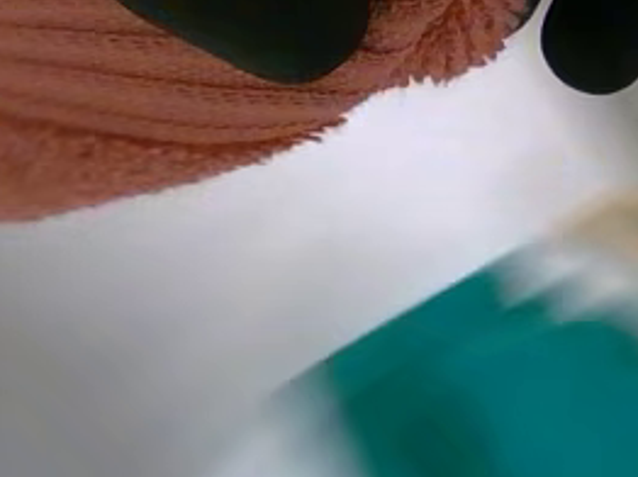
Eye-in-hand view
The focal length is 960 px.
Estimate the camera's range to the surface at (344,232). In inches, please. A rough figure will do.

~17 in

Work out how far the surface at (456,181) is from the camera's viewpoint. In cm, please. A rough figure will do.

~50 cm

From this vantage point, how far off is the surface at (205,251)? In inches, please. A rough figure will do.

~14 in

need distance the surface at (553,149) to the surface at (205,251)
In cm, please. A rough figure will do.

~31 cm

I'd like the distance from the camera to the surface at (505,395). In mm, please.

~339 mm

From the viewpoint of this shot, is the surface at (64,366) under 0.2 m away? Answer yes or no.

no

